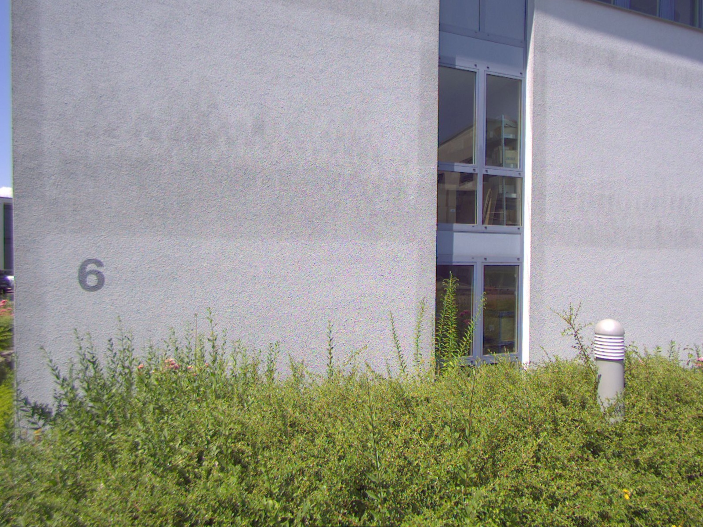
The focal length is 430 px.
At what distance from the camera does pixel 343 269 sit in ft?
21.6

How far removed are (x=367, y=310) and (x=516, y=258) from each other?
307 centimetres

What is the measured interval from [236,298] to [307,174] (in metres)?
2.00

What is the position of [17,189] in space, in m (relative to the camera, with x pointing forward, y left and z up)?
(5.18, 3.96, 0.84)

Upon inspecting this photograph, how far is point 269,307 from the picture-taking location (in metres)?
6.18

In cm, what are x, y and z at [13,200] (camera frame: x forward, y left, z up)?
(515, 399, 71)

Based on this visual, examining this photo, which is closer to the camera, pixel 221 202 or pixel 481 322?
pixel 221 202

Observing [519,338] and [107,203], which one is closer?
[107,203]

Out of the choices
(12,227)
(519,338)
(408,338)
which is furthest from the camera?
(519,338)

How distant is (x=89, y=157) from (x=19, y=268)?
152 centimetres

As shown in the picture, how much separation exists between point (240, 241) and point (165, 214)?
1.01 m

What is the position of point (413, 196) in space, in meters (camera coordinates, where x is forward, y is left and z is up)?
(6.91, -0.99, 1.03)

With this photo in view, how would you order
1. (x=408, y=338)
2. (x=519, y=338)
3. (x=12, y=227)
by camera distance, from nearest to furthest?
(x=12, y=227) → (x=408, y=338) → (x=519, y=338)

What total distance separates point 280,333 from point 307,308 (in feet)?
1.74

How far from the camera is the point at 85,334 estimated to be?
543 cm

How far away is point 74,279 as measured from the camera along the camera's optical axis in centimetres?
539

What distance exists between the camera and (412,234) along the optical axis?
6.92 m

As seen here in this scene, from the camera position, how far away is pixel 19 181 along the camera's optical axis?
519cm

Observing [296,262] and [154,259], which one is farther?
[296,262]

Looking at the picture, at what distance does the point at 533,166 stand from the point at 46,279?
24.9 ft

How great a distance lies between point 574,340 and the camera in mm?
8128

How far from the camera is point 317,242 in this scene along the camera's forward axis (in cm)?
641

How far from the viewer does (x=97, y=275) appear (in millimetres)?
5483
